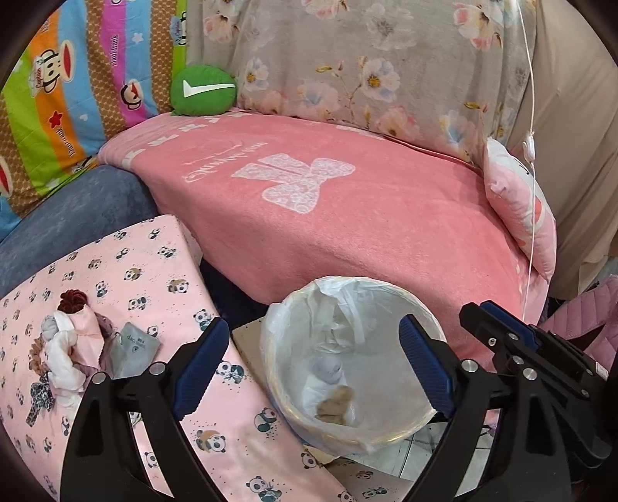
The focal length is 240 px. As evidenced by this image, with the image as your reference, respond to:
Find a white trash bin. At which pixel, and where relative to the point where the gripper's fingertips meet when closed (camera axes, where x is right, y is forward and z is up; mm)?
(386, 287), offset (109, 216, -17)

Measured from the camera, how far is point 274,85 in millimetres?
857

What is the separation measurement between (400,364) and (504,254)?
1.097 ft

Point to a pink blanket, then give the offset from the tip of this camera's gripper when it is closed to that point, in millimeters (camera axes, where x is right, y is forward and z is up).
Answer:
(347,212), offset (61, 299, 109)

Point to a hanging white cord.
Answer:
(531,154)

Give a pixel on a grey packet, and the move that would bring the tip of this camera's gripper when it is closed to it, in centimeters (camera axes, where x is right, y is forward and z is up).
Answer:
(133, 347), offset (-23.7, 9.6, -8.9)

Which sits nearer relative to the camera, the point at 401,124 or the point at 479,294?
the point at 479,294

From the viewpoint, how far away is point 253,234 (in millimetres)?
428

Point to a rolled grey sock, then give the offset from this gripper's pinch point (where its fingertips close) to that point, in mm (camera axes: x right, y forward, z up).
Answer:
[328,366], offset (30, 321, -200)

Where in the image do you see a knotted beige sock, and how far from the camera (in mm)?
[336,404], 415 mm

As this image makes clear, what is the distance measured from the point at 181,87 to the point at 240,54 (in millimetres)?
324

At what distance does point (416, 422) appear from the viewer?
0.201 m

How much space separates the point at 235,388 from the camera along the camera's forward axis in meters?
0.226

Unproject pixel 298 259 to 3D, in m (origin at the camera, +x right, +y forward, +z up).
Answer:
(-0.027, 0.409, -0.011)

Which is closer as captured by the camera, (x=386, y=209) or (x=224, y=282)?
(x=386, y=209)

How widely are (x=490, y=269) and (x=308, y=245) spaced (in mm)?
352

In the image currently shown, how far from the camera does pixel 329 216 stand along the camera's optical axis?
413 millimetres

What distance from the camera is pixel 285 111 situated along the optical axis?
952 mm

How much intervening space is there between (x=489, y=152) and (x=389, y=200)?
0.437 m

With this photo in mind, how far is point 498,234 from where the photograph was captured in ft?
1.501

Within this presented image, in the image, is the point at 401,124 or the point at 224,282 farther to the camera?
the point at 401,124

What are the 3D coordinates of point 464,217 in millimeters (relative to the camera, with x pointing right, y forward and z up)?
(347, 468, 81)

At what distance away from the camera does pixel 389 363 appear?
404 mm
